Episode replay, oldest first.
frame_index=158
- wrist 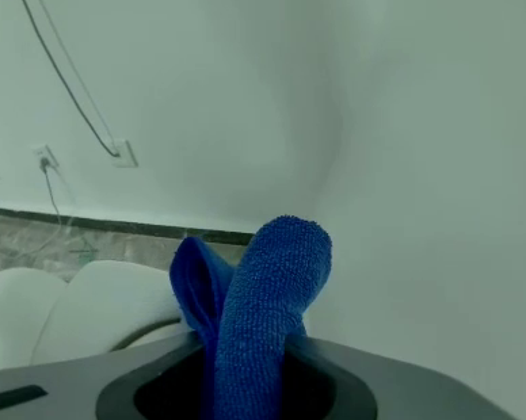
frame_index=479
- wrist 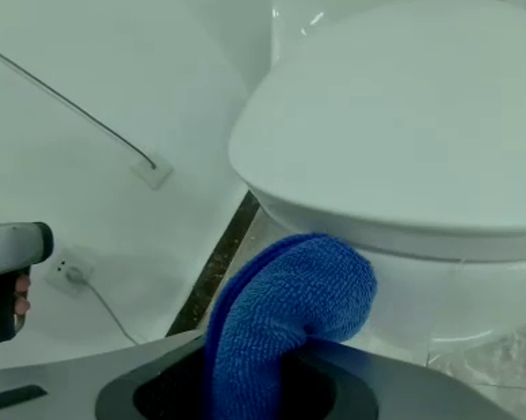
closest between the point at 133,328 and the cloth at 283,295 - the cloth at 283,295
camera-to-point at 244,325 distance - 0.069 m
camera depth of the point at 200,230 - 0.635 m
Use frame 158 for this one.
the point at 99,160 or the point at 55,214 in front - the point at 99,160
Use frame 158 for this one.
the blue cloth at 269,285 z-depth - 0.083 m
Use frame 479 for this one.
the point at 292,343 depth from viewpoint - 0.070 m
